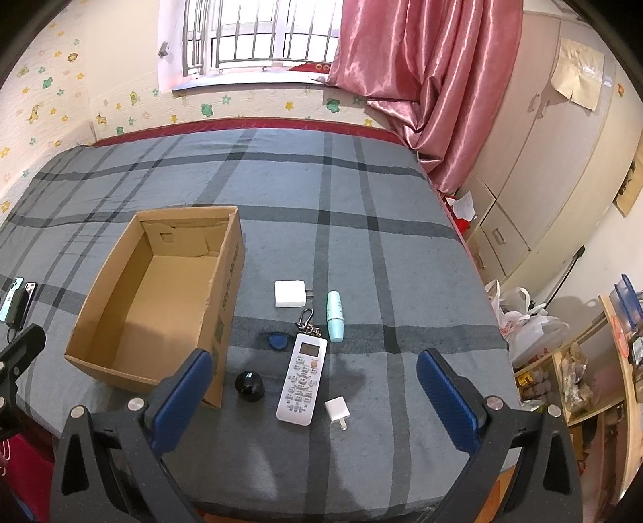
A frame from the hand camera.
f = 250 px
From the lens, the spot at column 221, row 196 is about 58.8 centimeters away.
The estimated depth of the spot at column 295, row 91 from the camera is 101.2 centimeters.
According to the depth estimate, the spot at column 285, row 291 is 40.8 centimeters from the camera.
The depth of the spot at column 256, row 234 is 51.2 centimeters.
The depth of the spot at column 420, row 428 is 29.3 centimeters.
